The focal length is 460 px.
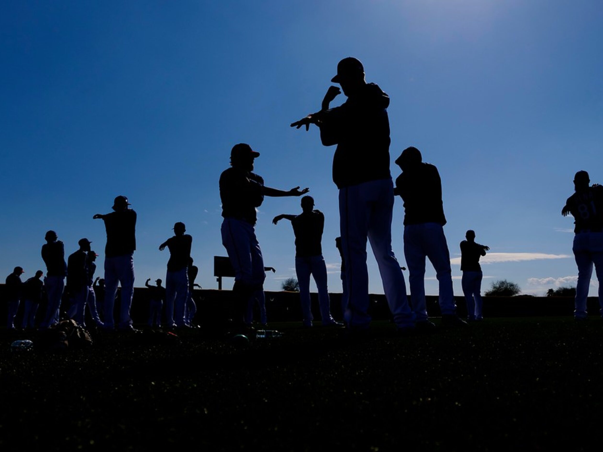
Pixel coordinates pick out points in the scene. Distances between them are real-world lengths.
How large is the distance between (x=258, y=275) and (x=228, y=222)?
75 cm

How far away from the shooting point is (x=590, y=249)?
8.01 metres

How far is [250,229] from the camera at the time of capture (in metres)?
5.77

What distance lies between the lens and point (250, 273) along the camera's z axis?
18.0 feet

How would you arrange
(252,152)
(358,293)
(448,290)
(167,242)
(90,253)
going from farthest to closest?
1. (90,253)
2. (167,242)
3. (448,290)
4. (252,152)
5. (358,293)

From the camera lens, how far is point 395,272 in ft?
15.5

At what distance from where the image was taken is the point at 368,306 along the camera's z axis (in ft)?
13.6

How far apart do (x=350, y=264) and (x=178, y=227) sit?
266 inches

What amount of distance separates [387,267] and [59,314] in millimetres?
16081

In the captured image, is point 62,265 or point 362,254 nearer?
point 362,254

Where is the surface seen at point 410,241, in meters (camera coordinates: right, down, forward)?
(1.59, 0.22, 6.76)

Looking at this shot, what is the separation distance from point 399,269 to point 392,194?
792 mm

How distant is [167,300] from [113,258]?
2.71m

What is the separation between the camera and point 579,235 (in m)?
8.20

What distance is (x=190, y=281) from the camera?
13567 mm

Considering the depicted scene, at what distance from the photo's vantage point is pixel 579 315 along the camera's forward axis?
815 cm

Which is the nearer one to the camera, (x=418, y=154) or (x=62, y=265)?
(x=418, y=154)

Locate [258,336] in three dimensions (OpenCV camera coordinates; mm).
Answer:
(-488, 1273, 5334)

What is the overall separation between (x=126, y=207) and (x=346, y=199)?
17.4 feet

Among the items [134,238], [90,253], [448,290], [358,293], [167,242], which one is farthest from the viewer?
[90,253]

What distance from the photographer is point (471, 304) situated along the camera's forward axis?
1134cm

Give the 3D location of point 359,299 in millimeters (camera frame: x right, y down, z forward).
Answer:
(561, 706, 4463)

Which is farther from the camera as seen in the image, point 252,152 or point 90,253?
point 90,253
